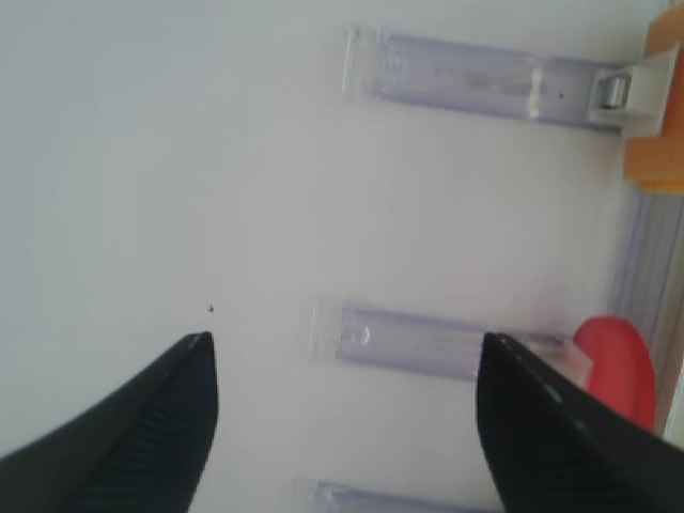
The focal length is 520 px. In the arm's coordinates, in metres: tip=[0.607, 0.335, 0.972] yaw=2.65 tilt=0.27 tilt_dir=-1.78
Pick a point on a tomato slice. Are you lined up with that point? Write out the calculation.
Tomato slice: pixel (619, 369)
Spot straight below the gripper: (367, 245)
Gap right in the image ≈ 0.116 m
Gap up in the image ≈ -0.048 m
Image right, in the arm's axes = (cos(yaw), sin(yaw)) = (cos(2.65), sin(2.65)) = (-0.882, 0.472)
Image up, in the arm's axes = (-sin(yaw), cos(yaw)) = (-0.472, -0.882)
Move = gap right × image right + gap up × image up = 0.116 × (-0.882, 0.472) + (-0.048) × (-0.472, -0.882) = (-0.080, 0.097) m
New position = tip + move = (0.607, 0.335) + (-0.080, 0.097) = (0.527, 0.432) m
Length of the move = √((-0.080)² + 0.097²) = 0.126 m
Lined up (within 0.02 m)? 0.126 ≥ 0.02, so no
